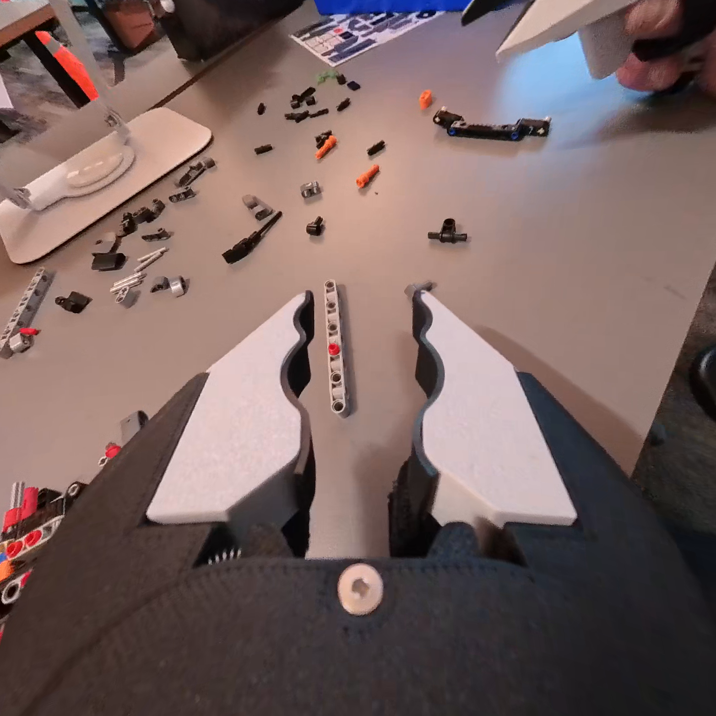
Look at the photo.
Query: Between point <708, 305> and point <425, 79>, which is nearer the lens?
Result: point <425, 79>
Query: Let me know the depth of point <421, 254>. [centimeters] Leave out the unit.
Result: 22.9
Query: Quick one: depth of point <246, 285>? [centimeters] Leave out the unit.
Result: 25.3
